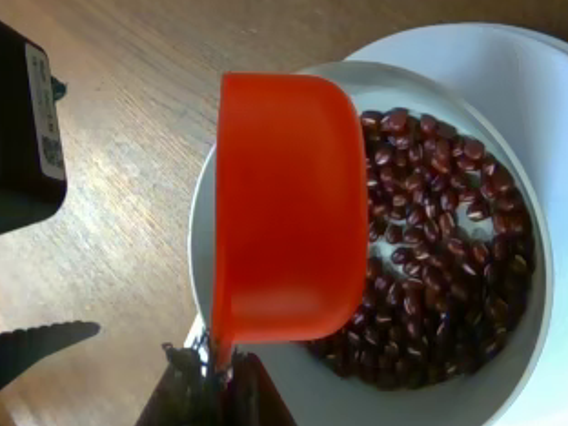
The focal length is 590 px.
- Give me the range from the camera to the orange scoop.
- 99 mm
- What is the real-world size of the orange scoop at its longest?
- 47 mm
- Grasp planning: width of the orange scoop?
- 25 mm
